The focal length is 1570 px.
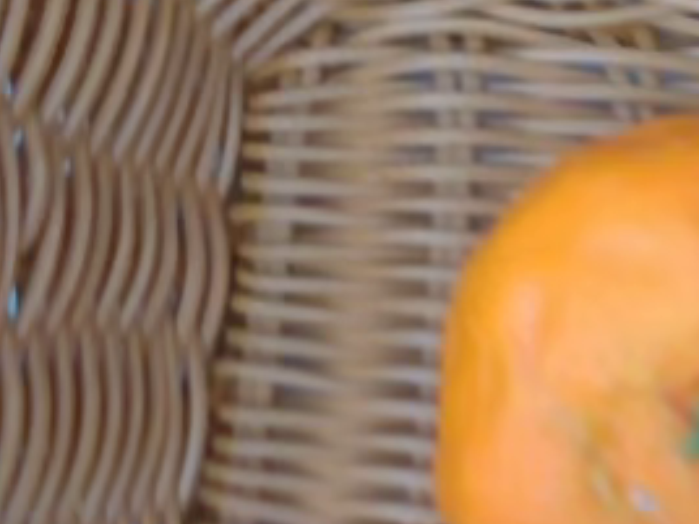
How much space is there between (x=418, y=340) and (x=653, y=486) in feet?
0.229

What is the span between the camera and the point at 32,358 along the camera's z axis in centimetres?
19.8

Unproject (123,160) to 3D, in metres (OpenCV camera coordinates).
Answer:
(-0.030, -0.013, 0.214)

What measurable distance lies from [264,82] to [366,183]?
0.022m

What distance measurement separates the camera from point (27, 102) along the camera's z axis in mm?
194

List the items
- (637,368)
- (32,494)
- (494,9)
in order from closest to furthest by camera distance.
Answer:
(637,368), (32,494), (494,9)

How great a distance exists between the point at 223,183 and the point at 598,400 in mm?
83

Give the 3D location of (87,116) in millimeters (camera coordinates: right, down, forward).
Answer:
(-33, -18, 206)

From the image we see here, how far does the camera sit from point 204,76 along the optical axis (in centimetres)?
23.0

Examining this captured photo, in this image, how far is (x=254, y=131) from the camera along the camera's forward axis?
0.241 meters

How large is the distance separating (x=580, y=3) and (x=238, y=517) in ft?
0.298

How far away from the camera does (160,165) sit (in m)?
0.222

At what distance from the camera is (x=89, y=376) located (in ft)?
0.688

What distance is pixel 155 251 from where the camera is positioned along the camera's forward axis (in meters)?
0.221

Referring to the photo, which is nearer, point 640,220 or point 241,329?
point 640,220

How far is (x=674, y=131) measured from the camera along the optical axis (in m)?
0.182

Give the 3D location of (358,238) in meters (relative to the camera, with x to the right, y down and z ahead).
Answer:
(0.001, -0.004, 0.237)

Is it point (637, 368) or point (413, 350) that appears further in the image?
point (413, 350)

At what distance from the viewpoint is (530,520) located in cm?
17.5

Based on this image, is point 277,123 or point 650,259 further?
point 277,123

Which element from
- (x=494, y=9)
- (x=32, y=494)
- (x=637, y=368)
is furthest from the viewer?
(x=494, y=9)

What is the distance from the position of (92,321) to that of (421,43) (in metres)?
0.067

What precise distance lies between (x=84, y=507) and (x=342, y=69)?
7.6 centimetres
